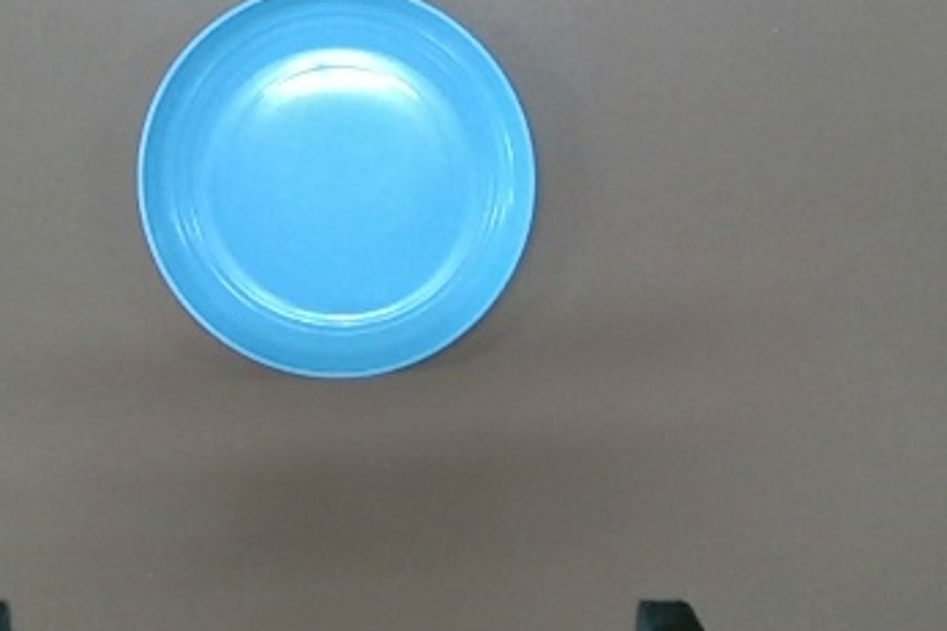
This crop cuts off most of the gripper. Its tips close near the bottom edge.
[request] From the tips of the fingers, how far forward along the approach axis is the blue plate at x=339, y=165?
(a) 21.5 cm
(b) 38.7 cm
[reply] (b)
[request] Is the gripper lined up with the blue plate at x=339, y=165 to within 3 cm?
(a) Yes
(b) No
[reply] (b)
